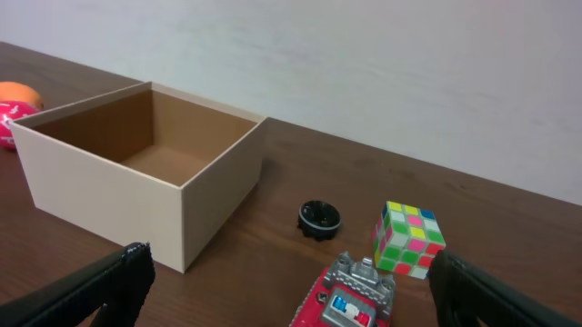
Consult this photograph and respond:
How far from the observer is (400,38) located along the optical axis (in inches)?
19.94

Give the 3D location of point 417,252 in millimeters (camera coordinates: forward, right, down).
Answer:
(308, 136, 95)

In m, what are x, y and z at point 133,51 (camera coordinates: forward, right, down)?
(0.666, -0.353, -0.252)

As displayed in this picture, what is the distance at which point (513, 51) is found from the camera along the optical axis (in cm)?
47.5

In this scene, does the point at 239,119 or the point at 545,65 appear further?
the point at 545,65

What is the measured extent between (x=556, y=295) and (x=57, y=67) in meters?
0.977

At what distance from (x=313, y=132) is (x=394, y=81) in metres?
0.184

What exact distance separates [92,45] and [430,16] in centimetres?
72.9

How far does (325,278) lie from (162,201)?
14.6 cm

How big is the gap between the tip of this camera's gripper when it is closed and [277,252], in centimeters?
23.8

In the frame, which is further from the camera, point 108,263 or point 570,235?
point 570,235

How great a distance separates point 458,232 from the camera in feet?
1.356

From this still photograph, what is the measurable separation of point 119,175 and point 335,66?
43.2cm

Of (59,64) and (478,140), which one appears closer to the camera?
(478,140)

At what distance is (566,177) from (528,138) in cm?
10.9

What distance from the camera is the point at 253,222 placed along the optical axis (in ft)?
1.171

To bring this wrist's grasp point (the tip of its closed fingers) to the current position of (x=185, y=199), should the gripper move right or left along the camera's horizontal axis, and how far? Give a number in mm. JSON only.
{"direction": "left", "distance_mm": 82}

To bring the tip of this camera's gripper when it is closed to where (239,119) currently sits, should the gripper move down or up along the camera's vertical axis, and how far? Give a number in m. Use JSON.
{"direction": "up", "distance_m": 0.092}

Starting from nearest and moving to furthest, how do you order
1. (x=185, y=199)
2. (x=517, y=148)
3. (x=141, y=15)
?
(x=185, y=199), (x=517, y=148), (x=141, y=15)

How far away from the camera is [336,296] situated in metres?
0.213

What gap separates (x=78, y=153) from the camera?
0.810ft

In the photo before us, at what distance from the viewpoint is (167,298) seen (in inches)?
10.11

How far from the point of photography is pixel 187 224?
25.6cm

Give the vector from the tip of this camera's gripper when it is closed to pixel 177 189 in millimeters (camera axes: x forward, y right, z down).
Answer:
(132, -85, -14)

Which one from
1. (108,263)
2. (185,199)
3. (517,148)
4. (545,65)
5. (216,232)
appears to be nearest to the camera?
(108,263)

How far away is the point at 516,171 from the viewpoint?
55.9cm

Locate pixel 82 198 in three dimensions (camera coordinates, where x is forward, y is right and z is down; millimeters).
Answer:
(276, -194, 34)
